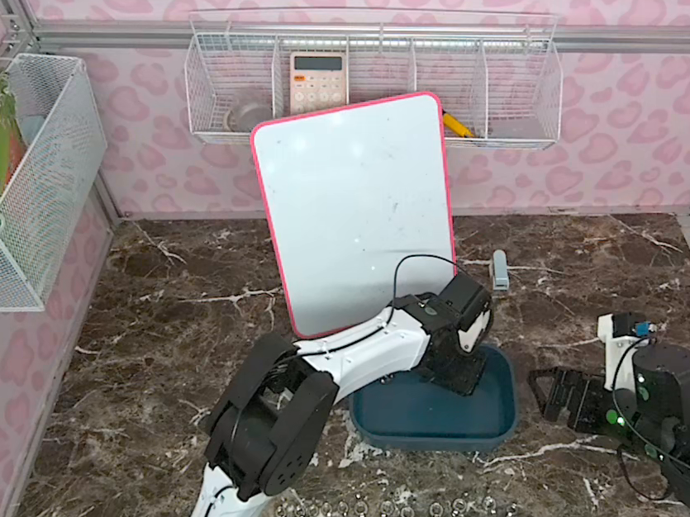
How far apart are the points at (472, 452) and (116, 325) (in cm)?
63.6
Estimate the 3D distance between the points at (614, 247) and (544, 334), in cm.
26.1
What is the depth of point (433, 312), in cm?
75.4
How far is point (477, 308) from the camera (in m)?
0.820
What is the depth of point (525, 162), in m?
1.183
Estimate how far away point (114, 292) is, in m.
1.121
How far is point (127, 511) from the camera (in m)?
0.870
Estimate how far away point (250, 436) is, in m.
0.572
